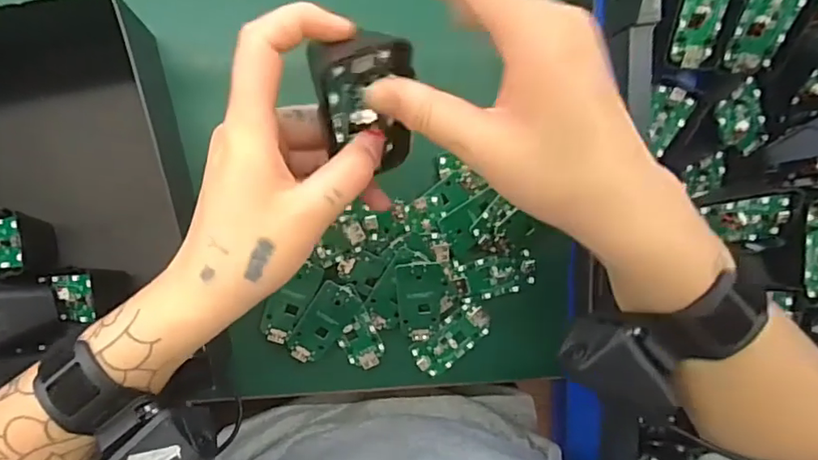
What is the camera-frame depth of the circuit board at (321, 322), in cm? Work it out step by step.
Edge pixels: (350, 286), (301, 362)
Actual size across the view ≈ 6.6 cm
Size in pixels = √((350 - 301)² + (362 - 286)²) = 90 px
Focal length ≈ 540 px
Distance = focal length · actual size / size in pixels = 540 · 6.6 / 90 = 39.6 cm
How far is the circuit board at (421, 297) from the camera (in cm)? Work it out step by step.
Edge pixels: (418, 263), (423, 340)
Actual size across the view ≈ 5.6 cm
Size in pixels = √((423 - 418)² + (340 - 263)²) = 77 px
Distance = focal length · actual size / size in pixels = 540 · 5.6 / 77 = 39.3 cm
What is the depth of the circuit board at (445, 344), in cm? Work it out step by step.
Edge pixels: (416, 367), (486, 310)
Actual size across the view ≈ 6.8 cm
Size in pixels = √((486 - 416)² + (367 - 310)²) = 90 px
Distance = focal length · actual size / size in pixels = 540 · 6.8 / 90 = 40.8 cm
